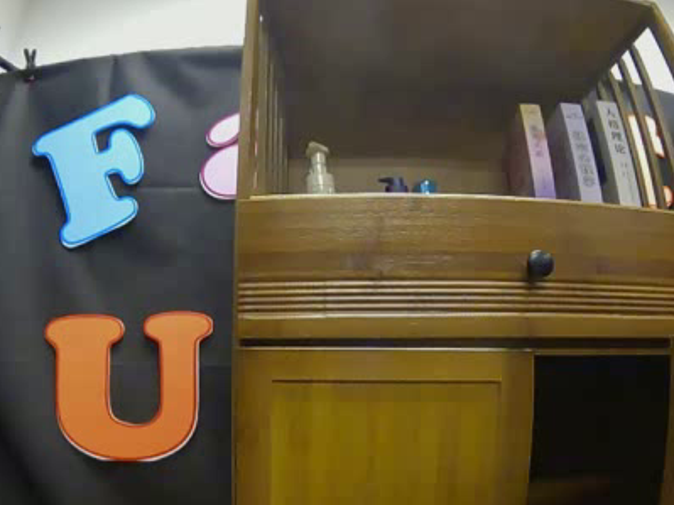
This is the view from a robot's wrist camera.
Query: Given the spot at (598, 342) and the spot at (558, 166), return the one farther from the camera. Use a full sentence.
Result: Between the spot at (558, 166) and the spot at (598, 342), the one that lies farther from the camera is the spot at (558, 166).
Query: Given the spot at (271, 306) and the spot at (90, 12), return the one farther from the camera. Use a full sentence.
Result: Between the spot at (90, 12) and the spot at (271, 306), the one that lies farther from the camera is the spot at (90, 12).
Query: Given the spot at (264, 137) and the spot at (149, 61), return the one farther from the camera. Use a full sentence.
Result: Between the spot at (149, 61) and the spot at (264, 137), the one that lies farther from the camera is the spot at (149, 61).
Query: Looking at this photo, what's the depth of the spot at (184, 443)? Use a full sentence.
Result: Relative to the camera, the spot at (184, 443) sits at a depth of 0.851 m.
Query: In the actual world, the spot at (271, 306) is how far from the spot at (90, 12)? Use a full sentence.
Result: In the real scene, the spot at (271, 306) and the spot at (90, 12) are separated by 1.602 m, point to point.
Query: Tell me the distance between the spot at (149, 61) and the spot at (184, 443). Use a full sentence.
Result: The distance from the spot at (149, 61) to the spot at (184, 443) is 0.919 m.
